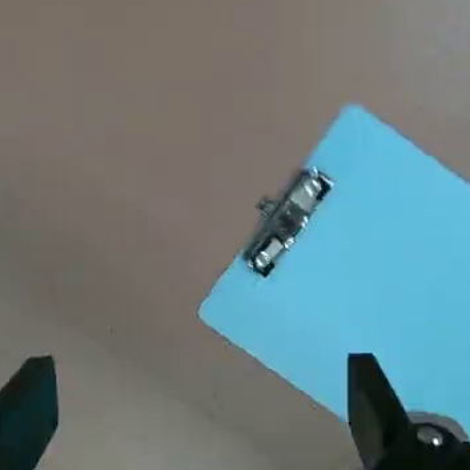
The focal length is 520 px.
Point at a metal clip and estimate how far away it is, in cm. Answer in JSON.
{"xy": [288, 213], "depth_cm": 41.2}
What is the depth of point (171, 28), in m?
0.410
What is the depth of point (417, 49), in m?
0.396
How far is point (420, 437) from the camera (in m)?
0.099
